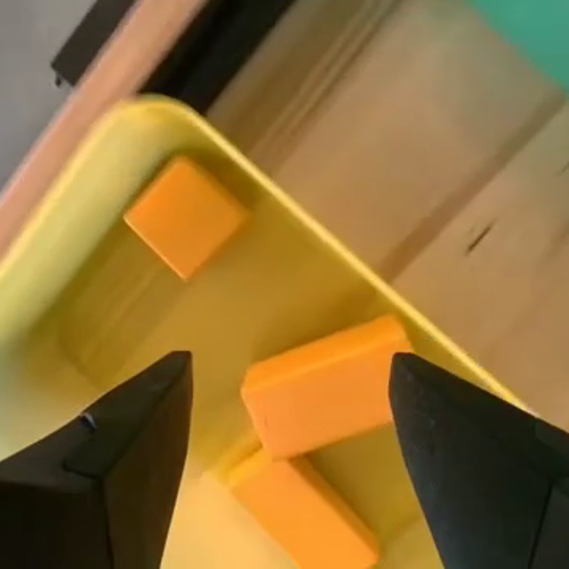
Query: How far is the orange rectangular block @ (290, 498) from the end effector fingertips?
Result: approx 10.7 centimeters
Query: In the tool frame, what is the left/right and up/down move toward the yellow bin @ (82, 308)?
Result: The gripper should go 8.1 centimeters left and 2.5 centimeters down.
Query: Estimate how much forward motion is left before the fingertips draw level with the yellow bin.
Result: Still 10.0 centimeters.
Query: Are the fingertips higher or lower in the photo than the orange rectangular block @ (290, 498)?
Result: In the photo, the fingertips appear higher than the orange rectangular block @ (290, 498).
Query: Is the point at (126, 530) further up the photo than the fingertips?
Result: No.
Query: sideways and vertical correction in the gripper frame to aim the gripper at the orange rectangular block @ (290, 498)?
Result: It's 0.4 centimeters right and 8.8 centimeters down.
